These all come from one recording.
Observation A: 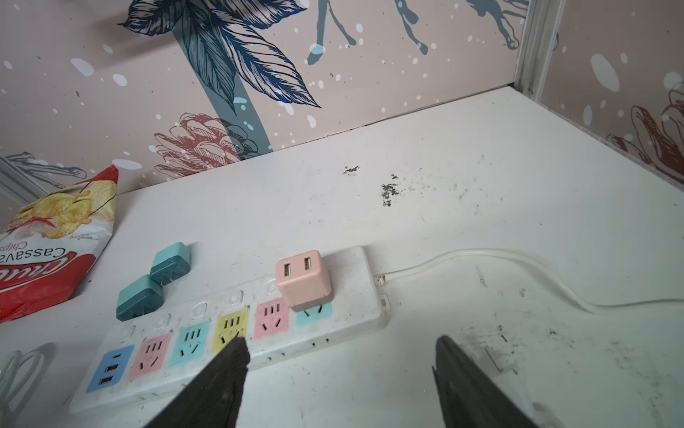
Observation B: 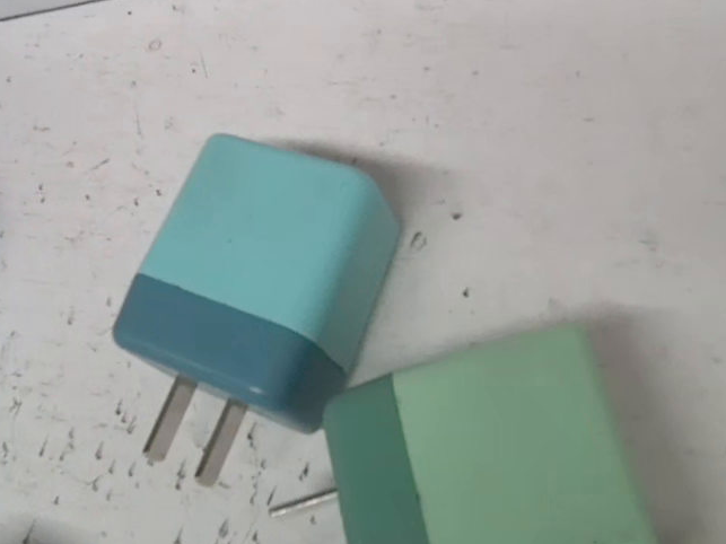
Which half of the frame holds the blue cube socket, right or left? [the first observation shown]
left

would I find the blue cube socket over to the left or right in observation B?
left

